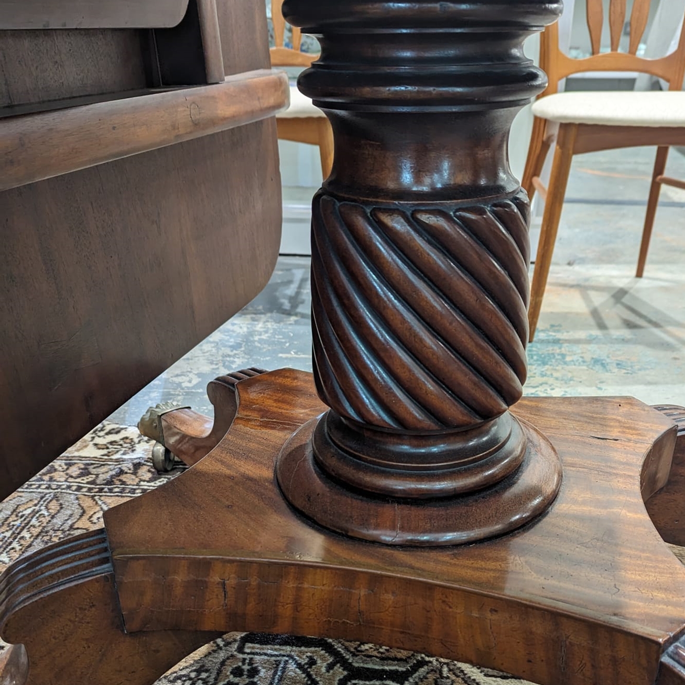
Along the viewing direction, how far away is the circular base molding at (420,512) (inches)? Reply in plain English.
The range from the camera to the circular base molding at (420,512) is 36.6 in.

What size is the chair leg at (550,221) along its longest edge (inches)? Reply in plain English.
At its longest, the chair leg at (550,221) measures roughly 15.3 in.

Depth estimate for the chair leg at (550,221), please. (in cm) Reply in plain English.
The distance between the lens and the chair leg at (550,221) is 182.3 cm.

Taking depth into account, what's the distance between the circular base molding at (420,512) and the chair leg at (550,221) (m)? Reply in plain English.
As the crow flies, the circular base molding at (420,512) to the chair leg at (550,221) is 1.037 m.

